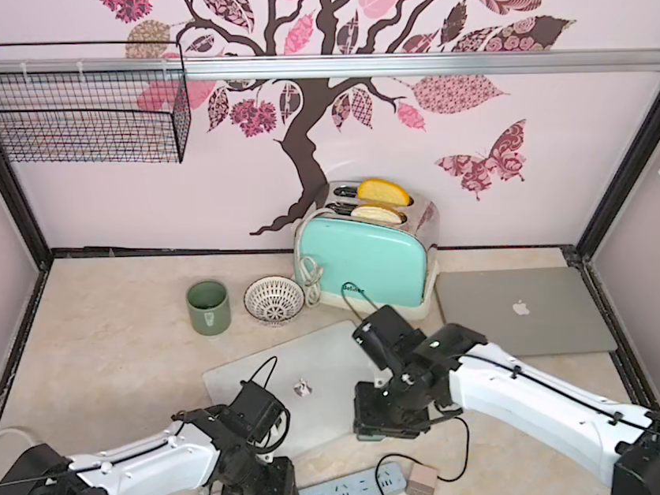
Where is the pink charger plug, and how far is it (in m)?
(420, 481), 0.889 m
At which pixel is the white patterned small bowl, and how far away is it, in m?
(271, 299), 1.132 m
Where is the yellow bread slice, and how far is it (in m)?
(376, 190), 1.065 m
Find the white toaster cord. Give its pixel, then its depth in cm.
(309, 273), 104.3 cm
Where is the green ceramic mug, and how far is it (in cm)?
(209, 300), 108.5 cm
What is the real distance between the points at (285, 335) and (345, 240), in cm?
21.0
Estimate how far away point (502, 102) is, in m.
1.017
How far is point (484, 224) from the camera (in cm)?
119.4
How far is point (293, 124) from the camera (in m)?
1.052
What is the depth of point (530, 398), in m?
0.539
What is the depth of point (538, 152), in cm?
110.8
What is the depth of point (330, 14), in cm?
90.2
